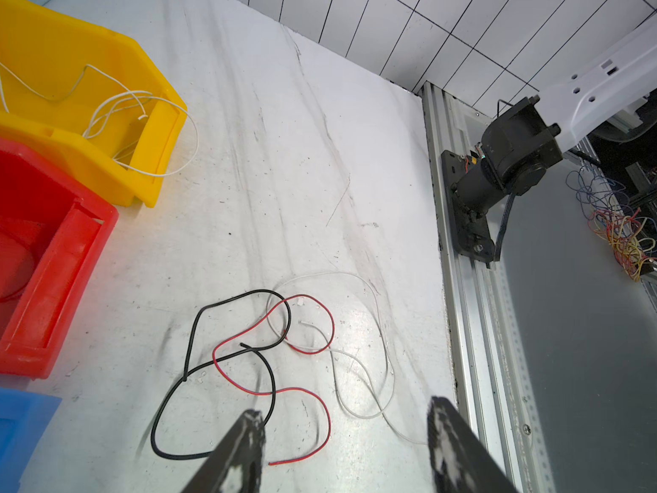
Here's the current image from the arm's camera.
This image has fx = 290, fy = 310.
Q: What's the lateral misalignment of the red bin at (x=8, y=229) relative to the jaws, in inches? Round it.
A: That's 9 inches left.
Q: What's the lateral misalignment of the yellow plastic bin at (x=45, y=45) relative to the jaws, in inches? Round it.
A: That's 9 inches left.
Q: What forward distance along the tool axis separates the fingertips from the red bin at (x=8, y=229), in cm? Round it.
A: Still 14 centimetres.
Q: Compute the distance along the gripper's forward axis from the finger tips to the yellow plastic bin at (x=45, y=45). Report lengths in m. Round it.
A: Around 0.21 metres forward.
